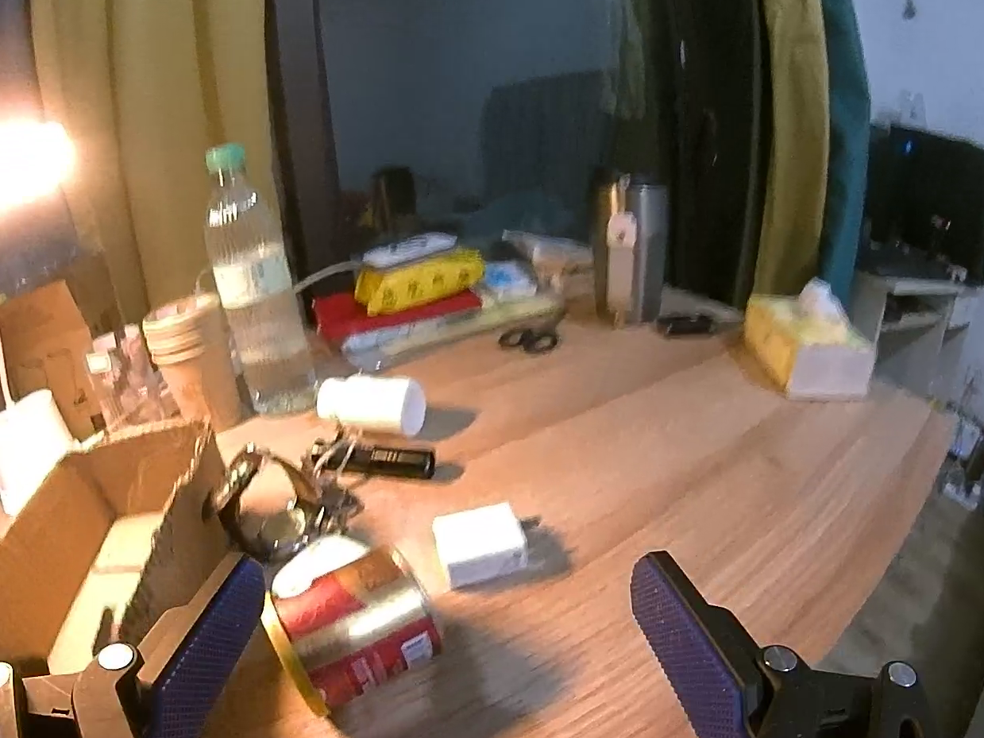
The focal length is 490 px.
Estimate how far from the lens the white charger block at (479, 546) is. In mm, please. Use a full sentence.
The camera sees the white charger block at (479, 546) at a depth of 235 mm.
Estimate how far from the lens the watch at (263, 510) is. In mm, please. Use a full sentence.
The camera sees the watch at (263, 510) at a depth of 308 mm.
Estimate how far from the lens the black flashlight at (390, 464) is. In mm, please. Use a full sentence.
The camera sees the black flashlight at (390, 464) at a depth of 318 mm.
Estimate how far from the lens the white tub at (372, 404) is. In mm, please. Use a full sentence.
The camera sees the white tub at (372, 404) at a depth of 348 mm.
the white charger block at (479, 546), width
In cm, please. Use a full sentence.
A gripper closing on the white charger block at (479, 546) needs an opening of about 4.5 cm.
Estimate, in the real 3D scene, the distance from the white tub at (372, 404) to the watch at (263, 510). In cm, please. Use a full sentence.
The real-world distance between the white tub at (372, 404) and the watch at (263, 510) is approximately 10.7 cm.
